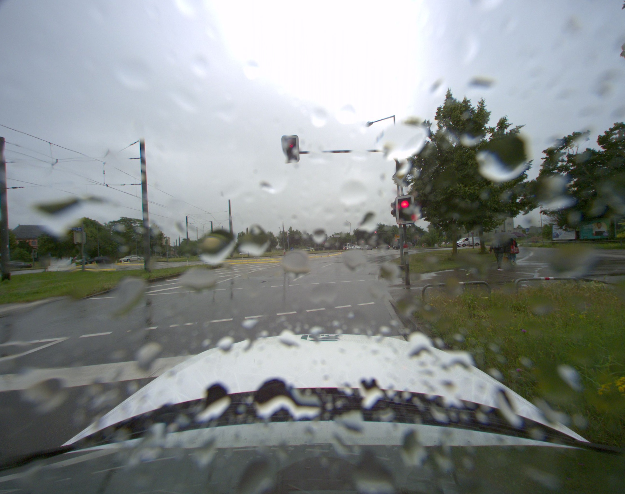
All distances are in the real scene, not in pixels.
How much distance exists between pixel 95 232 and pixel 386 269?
93280mm

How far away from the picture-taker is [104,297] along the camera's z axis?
26.7 ft

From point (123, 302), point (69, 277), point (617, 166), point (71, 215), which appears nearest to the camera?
point (123, 302)

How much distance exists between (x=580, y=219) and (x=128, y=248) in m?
107

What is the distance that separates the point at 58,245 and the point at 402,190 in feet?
249

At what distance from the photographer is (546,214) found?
3560 centimetres

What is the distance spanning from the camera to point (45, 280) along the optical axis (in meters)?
14.3

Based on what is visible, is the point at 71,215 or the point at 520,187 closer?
the point at 520,187

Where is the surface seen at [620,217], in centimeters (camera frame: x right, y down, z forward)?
(3831, -346, 2952)

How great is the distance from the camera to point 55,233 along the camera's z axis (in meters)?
51.3

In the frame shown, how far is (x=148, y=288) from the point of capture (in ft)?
30.2

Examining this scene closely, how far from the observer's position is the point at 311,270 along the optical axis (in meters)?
14.4

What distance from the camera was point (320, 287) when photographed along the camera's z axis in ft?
27.7

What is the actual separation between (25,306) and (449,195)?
1876 cm

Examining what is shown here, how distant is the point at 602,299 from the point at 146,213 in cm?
1904

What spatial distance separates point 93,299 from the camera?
7.42 m

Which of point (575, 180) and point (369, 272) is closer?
point (369, 272)

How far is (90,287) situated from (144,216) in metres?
6.94

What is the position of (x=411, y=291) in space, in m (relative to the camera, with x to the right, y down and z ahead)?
(2.99, 1.42, 7.35)

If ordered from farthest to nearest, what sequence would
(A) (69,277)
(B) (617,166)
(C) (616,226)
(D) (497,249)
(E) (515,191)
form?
(B) (617,166) → (C) (616,226) → (E) (515,191) → (A) (69,277) → (D) (497,249)

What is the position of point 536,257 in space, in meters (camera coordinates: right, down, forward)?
(15.00, 0.82, 15.99)

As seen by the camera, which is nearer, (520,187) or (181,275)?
(181,275)

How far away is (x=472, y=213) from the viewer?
18210mm
